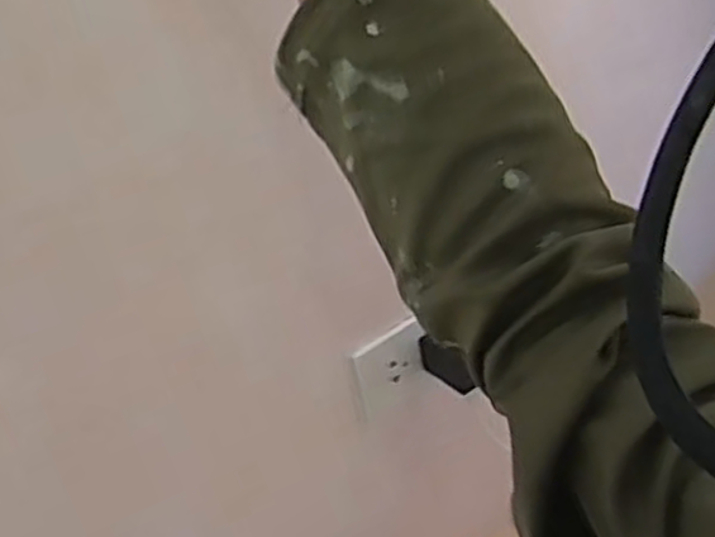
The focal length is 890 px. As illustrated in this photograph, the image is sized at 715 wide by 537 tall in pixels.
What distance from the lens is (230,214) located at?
0.64 m

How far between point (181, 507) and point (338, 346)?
177 mm

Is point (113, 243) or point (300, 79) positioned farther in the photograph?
point (113, 243)

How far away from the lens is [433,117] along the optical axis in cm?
32.5

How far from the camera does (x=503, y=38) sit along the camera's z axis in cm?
32.8

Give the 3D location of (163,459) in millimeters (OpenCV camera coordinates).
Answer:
(-144, 146, 707)

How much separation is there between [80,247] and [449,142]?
35.1 centimetres

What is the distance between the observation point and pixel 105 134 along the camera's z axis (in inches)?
23.07

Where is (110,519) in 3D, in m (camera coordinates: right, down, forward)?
(-0.183, 0.191, 0.704)

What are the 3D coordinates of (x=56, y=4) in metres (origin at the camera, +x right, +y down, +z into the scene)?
(-0.168, -0.150, 0.545)

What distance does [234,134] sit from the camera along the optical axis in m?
0.62

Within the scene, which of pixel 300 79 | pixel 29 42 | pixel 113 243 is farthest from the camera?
pixel 113 243

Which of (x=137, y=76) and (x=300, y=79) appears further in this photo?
(x=137, y=76)

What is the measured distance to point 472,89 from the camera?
0.32m

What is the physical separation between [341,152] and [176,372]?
36.4 centimetres

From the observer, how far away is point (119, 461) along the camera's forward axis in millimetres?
692

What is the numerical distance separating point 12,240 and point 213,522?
0.958ft

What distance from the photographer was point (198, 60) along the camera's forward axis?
58.7 cm

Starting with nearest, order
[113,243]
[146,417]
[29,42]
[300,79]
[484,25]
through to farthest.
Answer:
[484,25] → [300,79] → [29,42] → [113,243] → [146,417]

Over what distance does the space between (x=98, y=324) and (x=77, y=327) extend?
0.043 ft

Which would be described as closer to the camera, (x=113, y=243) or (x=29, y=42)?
(x=29, y=42)

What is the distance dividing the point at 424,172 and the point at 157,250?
337mm

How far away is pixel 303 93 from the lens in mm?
365
